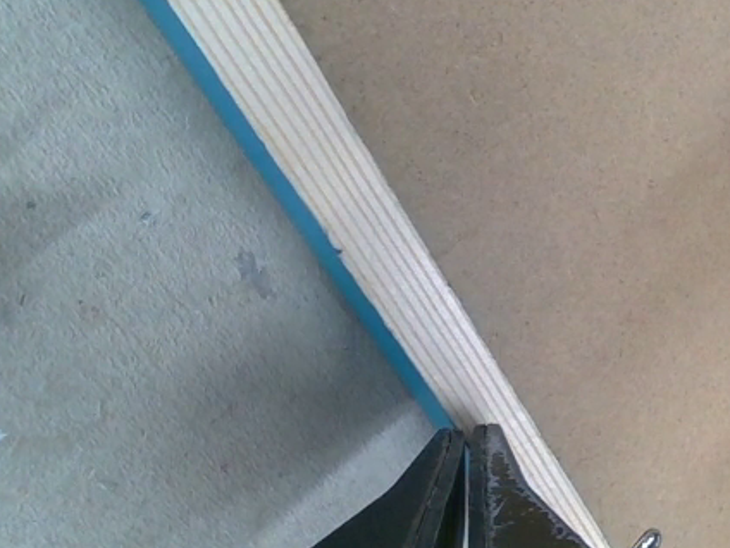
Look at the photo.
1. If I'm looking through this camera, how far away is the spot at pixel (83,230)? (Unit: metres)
about 0.136 meters
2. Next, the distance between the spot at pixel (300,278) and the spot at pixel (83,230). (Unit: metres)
about 0.038 meters
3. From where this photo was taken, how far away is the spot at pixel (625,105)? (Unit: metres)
about 0.163 meters
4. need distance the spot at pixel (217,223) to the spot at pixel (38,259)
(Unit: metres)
about 0.029 meters
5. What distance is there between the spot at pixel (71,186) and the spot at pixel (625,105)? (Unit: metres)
about 0.113 meters
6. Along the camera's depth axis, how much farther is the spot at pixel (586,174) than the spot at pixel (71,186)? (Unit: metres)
about 0.028 meters
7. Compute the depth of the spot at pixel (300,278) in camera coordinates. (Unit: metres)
about 0.150 meters
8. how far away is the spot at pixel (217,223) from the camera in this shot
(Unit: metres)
about 0.143 meters
